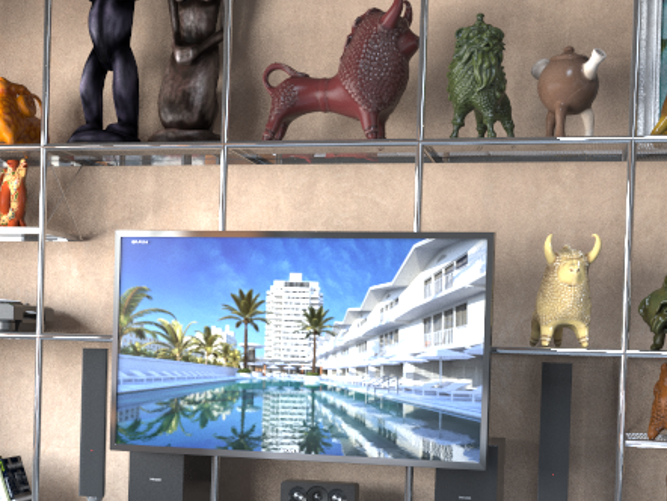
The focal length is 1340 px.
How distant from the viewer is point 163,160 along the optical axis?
4.31 metres

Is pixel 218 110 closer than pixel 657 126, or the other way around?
pixel 657 126

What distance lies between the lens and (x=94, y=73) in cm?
415

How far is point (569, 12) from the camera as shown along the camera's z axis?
4.13 m

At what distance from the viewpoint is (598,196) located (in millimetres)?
4076

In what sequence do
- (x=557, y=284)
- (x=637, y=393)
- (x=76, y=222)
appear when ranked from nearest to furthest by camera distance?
1. (x=557, y=284)
2. (x=637, y=393)
3. (x=76, y=222)

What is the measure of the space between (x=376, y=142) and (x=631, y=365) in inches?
39.8

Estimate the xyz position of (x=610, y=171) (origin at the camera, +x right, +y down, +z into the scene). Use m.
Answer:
(0.81, -0.23, 4.07)

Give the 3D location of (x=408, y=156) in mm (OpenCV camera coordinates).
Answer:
(225, -285, 4187)

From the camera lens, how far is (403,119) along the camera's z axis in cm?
420

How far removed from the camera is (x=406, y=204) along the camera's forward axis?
4.18 metres

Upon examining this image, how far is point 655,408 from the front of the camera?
3697mm

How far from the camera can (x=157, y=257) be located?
381cm

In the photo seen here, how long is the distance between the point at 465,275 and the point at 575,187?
63cm

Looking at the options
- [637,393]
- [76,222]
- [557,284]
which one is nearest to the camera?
[557,284]

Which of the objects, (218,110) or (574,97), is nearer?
(574,97)

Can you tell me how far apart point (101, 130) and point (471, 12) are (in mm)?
1173

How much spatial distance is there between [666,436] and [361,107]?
49.9 inches

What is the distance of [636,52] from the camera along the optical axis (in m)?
3.72

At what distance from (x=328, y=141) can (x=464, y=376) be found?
78 centimetres

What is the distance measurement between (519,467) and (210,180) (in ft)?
4.32

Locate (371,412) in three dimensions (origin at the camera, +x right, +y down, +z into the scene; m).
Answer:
(0.11, 0.44, 3.66)
